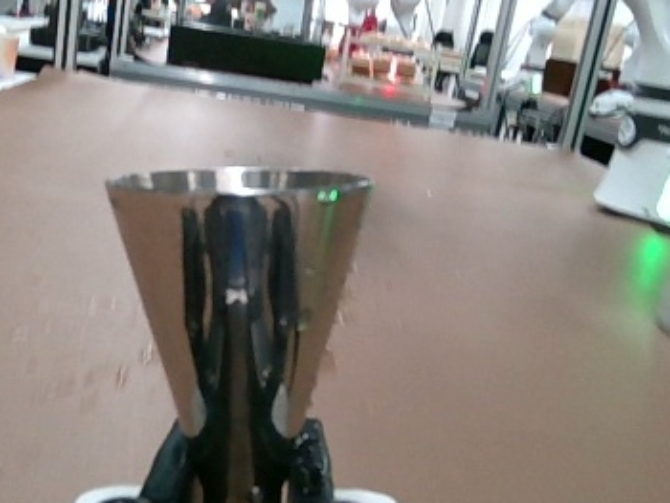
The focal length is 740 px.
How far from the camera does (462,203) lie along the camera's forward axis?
0.975m

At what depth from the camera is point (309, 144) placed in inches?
48.02

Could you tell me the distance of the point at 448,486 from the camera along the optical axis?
0.359 meters

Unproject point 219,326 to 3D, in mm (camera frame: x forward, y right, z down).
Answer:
(112, -18, 11)

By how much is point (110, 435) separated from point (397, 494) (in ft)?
0.444

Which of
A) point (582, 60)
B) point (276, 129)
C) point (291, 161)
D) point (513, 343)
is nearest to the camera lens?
point (513, 343)

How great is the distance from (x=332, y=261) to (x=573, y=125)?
5.685ft

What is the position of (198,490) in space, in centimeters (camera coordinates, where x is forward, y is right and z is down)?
(13.7, -2.5, 4.4)

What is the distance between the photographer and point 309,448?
0.148 m

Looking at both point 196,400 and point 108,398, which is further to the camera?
point 108,398

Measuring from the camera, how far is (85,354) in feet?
1.355

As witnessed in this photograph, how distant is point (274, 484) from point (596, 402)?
1.283 ft

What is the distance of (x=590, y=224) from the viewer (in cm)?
99.3

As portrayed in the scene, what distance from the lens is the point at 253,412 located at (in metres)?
0.121

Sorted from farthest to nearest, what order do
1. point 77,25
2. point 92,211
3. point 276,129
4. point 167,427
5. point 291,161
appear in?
point 77,25, point 276,129, point 291,161, point 92,211, point 167,427

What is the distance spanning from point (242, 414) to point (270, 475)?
1.5 cm

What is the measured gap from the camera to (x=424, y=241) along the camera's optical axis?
76.7 centimetres

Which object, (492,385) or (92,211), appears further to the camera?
(92,211)

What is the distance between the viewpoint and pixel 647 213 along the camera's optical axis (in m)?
1.041

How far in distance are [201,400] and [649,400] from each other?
1.449ft

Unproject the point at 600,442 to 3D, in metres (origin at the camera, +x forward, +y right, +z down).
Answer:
(0.428, 0.147, 0.106)

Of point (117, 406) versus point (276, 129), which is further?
point (276, 129)

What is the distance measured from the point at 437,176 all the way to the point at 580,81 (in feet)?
2.497
